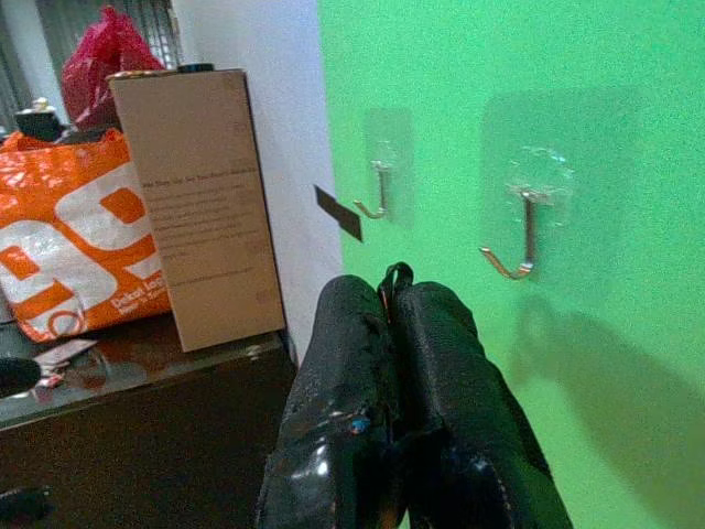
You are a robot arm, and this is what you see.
Q1. Looking at this photo, what's the depth of the point at <26, 345>? Use a full sentence.
A1. The distance between the lens and the point at <26, 345> is 77.0cm.

Q2. Any idea how far the point at <548, 155> is from the point at <700, 499>? Use a full sentence.
A2. The distance of the point at <548, 155> from the point at <700, 499> is about 9.2cm.

Q3. Compute the norm of the vector from the point at <303, 314> to the point at <592, 180>. Use a full sentence.
A3. The distance separating the point at <303, 314> and the point at <592, 180> is roughly 47.5cm.

